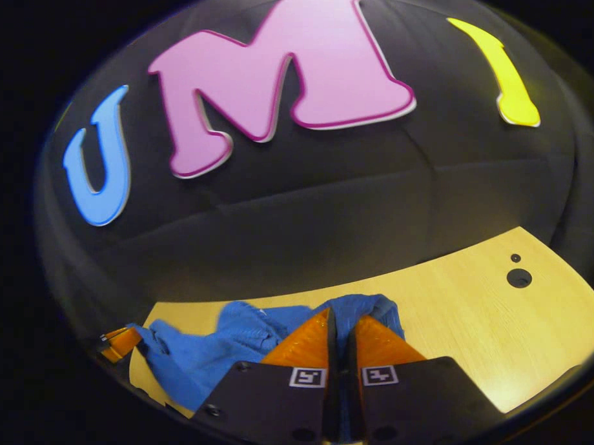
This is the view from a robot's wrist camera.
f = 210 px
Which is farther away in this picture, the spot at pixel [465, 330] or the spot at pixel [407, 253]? the spot at pixel [407, 253]
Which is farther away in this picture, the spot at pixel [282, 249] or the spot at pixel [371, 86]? the spot at pixel [282, 249]
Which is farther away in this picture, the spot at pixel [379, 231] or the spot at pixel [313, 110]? the spot at pixel [379, 231]
